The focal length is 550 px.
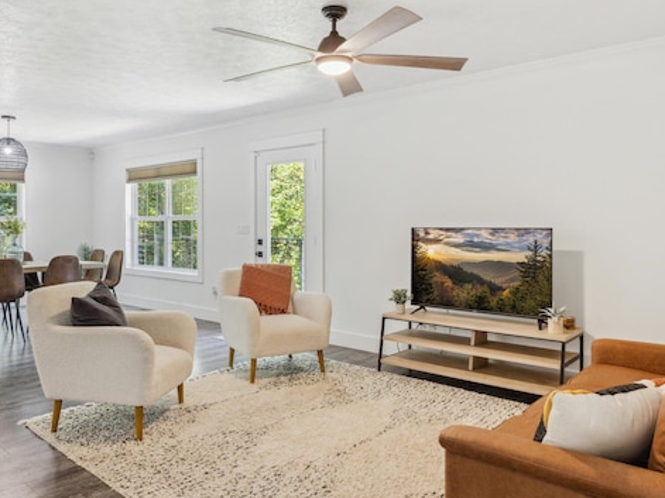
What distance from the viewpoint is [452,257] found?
4301mm

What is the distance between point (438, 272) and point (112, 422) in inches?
101

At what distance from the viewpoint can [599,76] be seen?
3863mm

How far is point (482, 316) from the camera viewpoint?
434 cm

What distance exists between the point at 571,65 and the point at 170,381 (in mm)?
3450

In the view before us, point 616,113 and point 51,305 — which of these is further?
point 616,113

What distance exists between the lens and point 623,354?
3081mm

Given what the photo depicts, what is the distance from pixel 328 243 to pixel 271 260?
84cm

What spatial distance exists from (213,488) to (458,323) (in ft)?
7.37

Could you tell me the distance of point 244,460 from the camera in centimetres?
278

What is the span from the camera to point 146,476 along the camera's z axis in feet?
8.47

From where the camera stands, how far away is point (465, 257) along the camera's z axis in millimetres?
4238

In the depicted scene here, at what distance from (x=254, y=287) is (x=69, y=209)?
5.02 m

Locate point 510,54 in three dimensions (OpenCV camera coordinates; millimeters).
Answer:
(1247, -1372, 3887)

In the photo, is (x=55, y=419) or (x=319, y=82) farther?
(x=319, y=82)

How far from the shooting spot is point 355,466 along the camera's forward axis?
2.75 meters

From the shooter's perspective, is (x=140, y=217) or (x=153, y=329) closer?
(x=153, y=329)

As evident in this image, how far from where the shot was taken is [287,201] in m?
5.83

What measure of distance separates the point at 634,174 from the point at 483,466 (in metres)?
2.90

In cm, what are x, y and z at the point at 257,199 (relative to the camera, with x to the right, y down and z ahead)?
(-84, -55, 606)

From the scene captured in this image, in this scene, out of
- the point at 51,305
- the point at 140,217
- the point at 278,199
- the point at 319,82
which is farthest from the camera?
the point at 140,217

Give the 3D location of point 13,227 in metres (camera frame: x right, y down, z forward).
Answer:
(-3.73, -0.25, 6.25)

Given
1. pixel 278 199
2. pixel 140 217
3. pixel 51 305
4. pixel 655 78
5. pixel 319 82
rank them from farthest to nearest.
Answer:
pixel 140 217 > pixel 278 199 > pixel 319 82 > pixel 655 78 > pixel 51 305
